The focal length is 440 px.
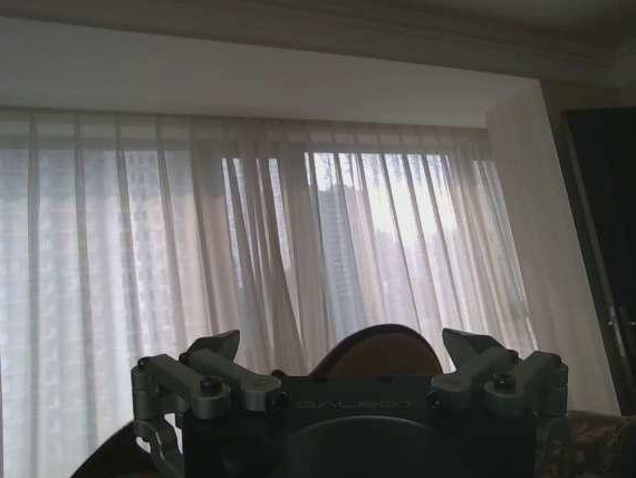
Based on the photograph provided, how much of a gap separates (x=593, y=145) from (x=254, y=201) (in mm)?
1842

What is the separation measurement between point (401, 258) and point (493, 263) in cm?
82.9

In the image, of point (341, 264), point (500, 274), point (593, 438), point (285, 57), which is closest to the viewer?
point (593, 438)

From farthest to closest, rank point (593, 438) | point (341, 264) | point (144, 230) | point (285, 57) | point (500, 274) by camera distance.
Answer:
1. point (500, 274)
2. point (341, 264)
3. point (144, 230)
4. point (285, 57)
5. point (593, 438)

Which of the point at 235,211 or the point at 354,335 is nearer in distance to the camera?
the point at 354,335

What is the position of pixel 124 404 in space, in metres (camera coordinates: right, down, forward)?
(-0.900, 0.771, 2.040)

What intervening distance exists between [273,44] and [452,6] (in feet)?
3.062

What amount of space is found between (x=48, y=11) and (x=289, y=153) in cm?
151.7

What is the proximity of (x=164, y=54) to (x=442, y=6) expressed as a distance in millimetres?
1301

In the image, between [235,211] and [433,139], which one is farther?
[433,139]

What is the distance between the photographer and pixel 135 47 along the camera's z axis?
1.670 metres

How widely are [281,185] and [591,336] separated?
1.889 m

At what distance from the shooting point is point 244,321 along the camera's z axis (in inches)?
95.35

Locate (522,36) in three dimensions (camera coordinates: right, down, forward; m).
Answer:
(1.110, -1.098, 2.356)

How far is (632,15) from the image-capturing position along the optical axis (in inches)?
92.00

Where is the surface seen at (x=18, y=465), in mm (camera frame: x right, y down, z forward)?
(-1296, 979, 1898)

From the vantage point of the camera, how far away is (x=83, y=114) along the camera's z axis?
227.8 cm

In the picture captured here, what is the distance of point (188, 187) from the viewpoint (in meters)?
2.448

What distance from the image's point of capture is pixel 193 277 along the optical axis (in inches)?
92.98

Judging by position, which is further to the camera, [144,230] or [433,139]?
[433,139]

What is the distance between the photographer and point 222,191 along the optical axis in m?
2.526

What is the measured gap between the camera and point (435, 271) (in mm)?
3021

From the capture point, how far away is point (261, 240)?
8.389 ft
